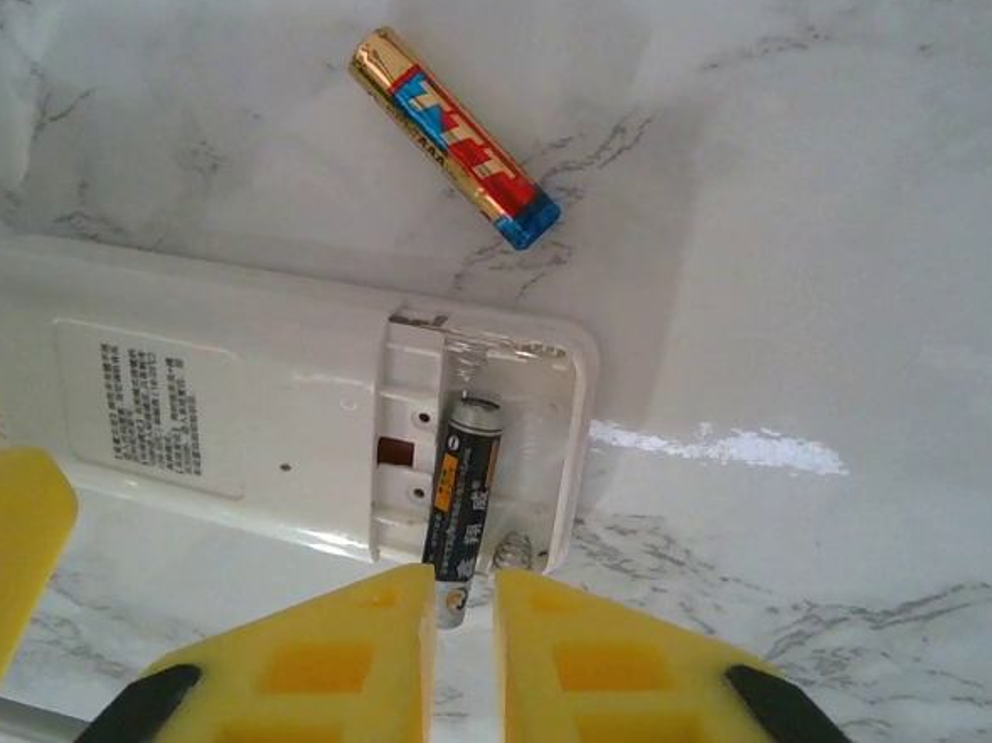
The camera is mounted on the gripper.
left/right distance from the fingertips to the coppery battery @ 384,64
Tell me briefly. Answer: Just about 1.3 cm to the left.
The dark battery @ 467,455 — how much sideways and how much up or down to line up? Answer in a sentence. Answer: Shift it 0.0 cm to the right and 0.4 cm up.
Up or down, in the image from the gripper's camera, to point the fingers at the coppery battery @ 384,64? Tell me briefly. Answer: Up, in the image.
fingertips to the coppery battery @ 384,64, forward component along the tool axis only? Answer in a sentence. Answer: It's 4.5 cm.
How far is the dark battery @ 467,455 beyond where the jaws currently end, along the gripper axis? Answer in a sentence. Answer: That'd be 2.9 cm.
